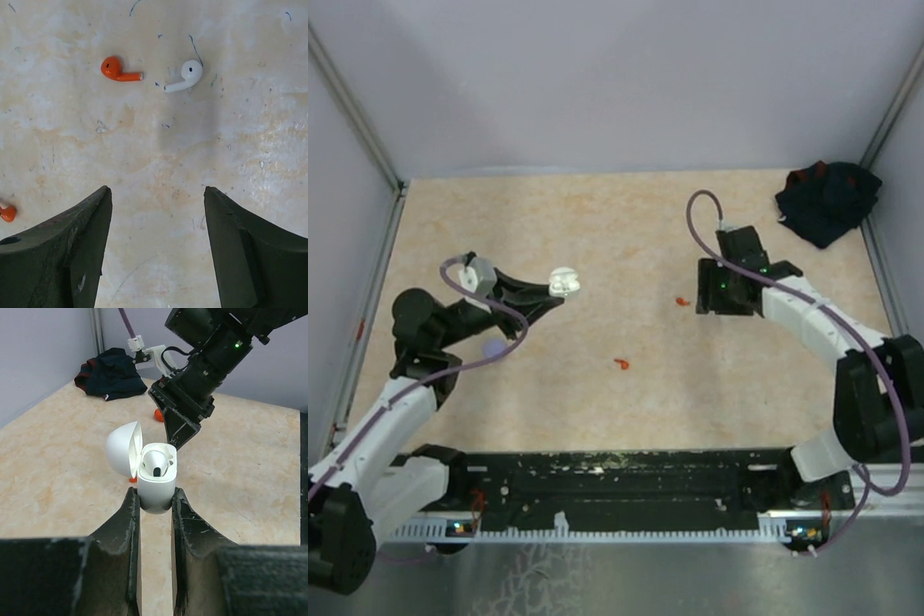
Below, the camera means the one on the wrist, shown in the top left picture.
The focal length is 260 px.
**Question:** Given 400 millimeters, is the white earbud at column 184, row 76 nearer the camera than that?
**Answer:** yes

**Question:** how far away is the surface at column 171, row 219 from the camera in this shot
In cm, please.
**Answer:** 23.9 centimeters

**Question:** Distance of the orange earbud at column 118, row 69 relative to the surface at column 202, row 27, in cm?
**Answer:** 7.0 centimeters

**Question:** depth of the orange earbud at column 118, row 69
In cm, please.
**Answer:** 20.0 centimeters

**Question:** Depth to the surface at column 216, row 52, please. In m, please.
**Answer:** 0.187 meters

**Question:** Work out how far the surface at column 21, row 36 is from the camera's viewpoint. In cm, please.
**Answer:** 21.6 centimeters

